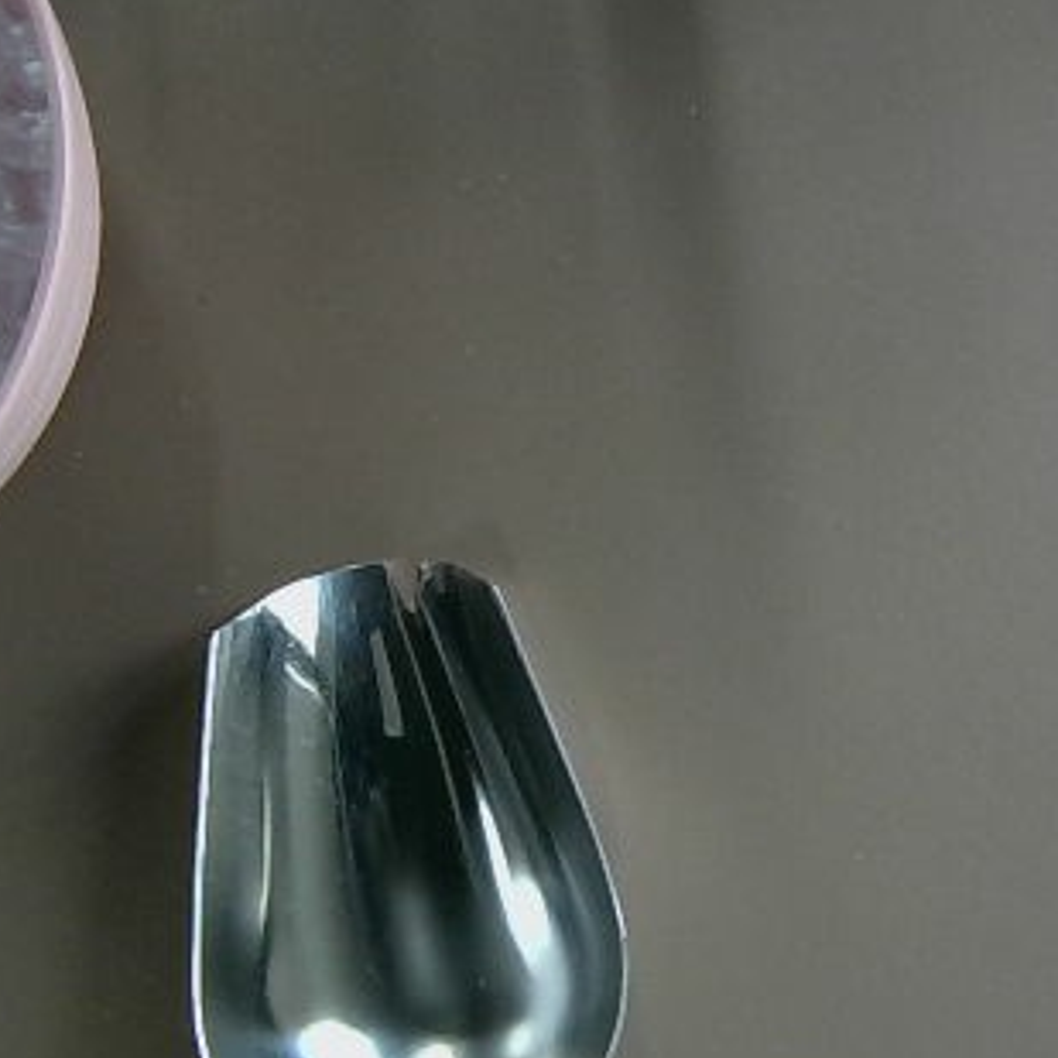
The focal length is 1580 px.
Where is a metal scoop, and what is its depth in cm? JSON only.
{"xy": [412, 946], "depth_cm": 37.1}
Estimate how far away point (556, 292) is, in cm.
40.1
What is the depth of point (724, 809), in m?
0.399
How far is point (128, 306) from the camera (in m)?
0.397
